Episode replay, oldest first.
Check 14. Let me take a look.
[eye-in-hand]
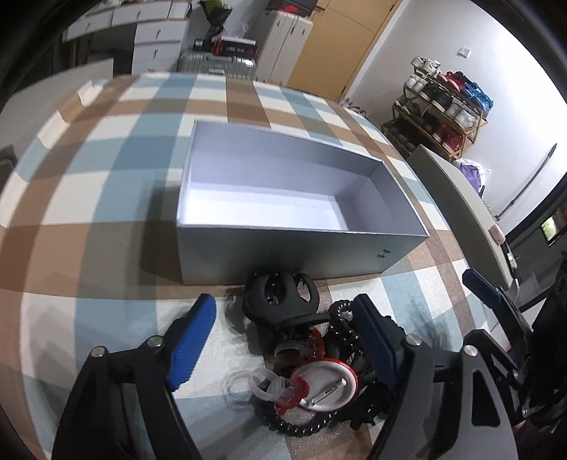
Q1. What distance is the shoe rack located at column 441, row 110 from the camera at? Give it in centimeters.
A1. From the look of it, the shoe rack located at column 441, row 110 is 94.8 centimetres from the camera.

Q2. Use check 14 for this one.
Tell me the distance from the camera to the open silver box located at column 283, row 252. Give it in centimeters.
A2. The depth at the open silver box located at column 283, row 252 is 11.8 centimetres.

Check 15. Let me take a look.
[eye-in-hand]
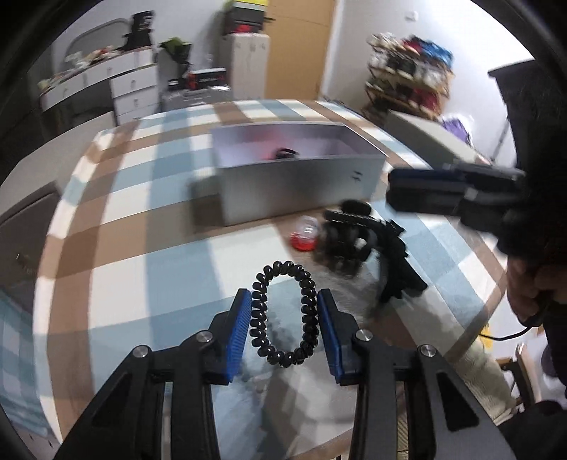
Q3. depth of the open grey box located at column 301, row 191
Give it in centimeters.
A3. The z-distance from the camera to the open grey box located at column 301, row 191 is 20.4 centimetres.

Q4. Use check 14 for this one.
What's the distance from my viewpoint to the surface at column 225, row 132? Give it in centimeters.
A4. From the look of it, the surface at column 225, row 132 is 14.3 centimetres from the camera.

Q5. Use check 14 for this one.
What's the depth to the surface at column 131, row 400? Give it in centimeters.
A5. The camera sees the surface at column 131, row 400 at a depth of 7.7 centimetres.

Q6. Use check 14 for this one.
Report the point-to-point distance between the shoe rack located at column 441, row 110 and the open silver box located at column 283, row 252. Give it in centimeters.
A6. Straight-line distance, the shoe rack located at column 441, row 110 to the open silver box located at column 283, row 252: 159.2 centimetres.

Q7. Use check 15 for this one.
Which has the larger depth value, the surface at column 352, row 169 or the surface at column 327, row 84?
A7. As for the surface at column 352, row 169 and the surface at column 327, row 84, the farther away is the surface at column 327, row 84.

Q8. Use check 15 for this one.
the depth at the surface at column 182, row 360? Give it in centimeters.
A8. Looking through the camera, the surface at column 182, row 360 is about 6.2 centimetres away.

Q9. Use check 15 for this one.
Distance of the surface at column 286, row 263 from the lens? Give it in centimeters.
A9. Looking through the camera, the surface at column 286, row 263 is about 13.0 centimetres away.

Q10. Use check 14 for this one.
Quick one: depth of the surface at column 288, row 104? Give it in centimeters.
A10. The z-distance from the camera to the surface at column 288, row 104 is 36.6 centimetres.

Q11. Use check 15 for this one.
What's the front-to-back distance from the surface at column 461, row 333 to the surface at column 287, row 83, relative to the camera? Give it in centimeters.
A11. Along the optical axis, the surface at column 287, row 83 is offset behind the surface at column 461, row 333 by 173.0 centimetres.

